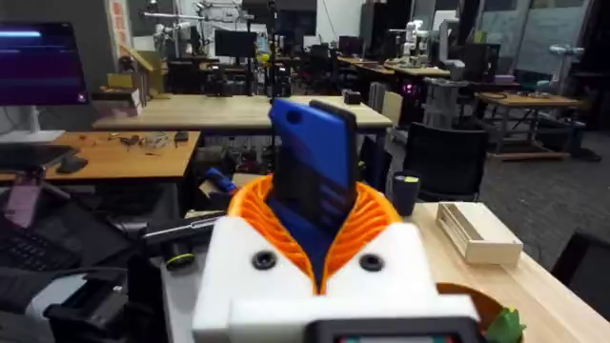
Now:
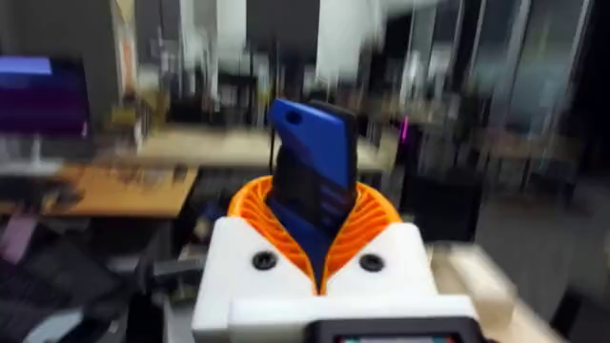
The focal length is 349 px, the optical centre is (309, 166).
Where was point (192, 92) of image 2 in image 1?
[189, 53]
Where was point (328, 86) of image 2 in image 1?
[329, 42]
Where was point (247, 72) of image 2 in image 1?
[244, 29]
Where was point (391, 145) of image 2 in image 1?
[395, 102]
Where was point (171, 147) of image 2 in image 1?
[171, 110]
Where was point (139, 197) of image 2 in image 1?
[142, 161]
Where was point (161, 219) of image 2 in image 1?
[168, 179]
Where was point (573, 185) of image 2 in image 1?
[580, 137]
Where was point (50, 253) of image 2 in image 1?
[57, 218]
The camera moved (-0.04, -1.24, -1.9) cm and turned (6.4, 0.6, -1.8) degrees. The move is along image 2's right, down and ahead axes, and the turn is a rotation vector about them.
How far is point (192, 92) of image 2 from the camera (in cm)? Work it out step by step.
Match in image 1: (189, 53)
Lens distortion: small
Without the rotation = (189, 53) rotated by (-6.4, -0.6, 1.8) degrees = (191, 91)
Parallax in x = 191 - 192 = -1 px, too small to triangulate
Estimated depth ≈ 446.8 cm
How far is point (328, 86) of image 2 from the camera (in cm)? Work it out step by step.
Match in image 1: (329, 42)
Lens distortion: small
Without the rotation = (329, 42) rotated by (-6.4, -0.6, 1.8) degrees = (328, 85)
Parallax in y = 85 - 86 = -1 px, too small to triangulate
Estimated depth ≈ 462.9 cm
